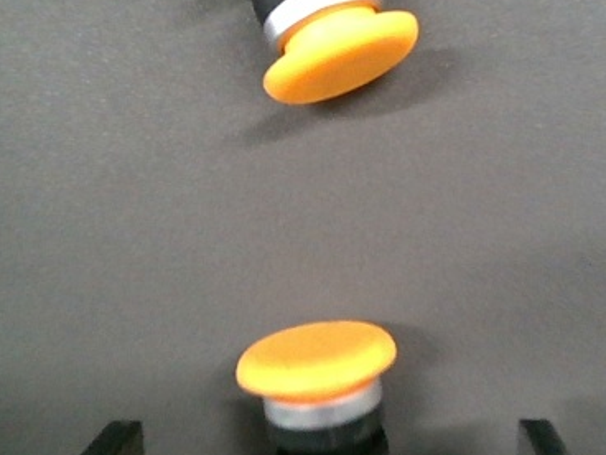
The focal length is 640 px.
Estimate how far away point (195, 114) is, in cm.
17.1
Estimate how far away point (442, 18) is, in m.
0.17
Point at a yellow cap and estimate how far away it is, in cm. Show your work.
Position in the image: (349, 43)
Edges: (264, 83), (413, 16)
Apparent size = sqrt((413 - 264)^2 + (83 - 16)^2) = 163 px
True size ≈ 3.6 cm
Depth = focal length * true size / apparent size = 640 * 3.6 / 163 = 14.1 cm
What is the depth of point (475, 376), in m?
0.17
